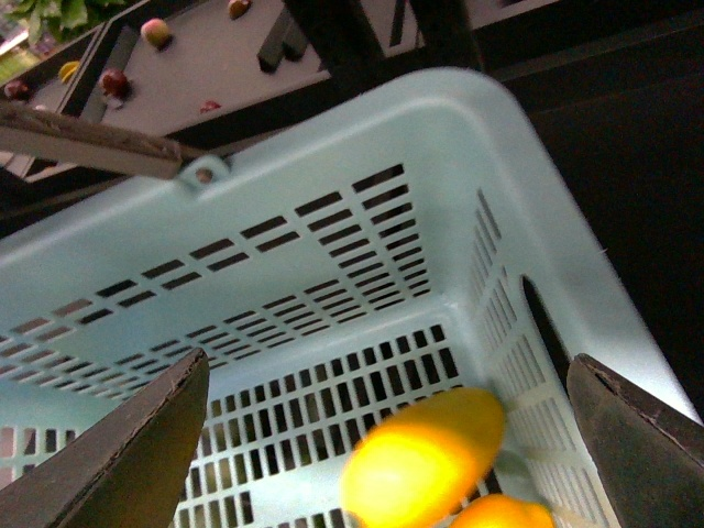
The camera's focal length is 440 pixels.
(1) Is the camera more than 18 cm away from the point at (651,492)? Yes or no?
Solution: No
(2) Is the camera more than 4 cm away from the point at (623,444)? Yes or no?
Solution: Yes
(3) Is the camera more than 5 cm away from the point at (187,438)? Yes or no?
Solution: Yes
(4) Is the camera more than 20 cm away from the point at (294,428)? Yes or no?
Solution: Yes
(5) Is the camera more than 40 cm away from the point at (513,305)? Yes or no?
Solution: No
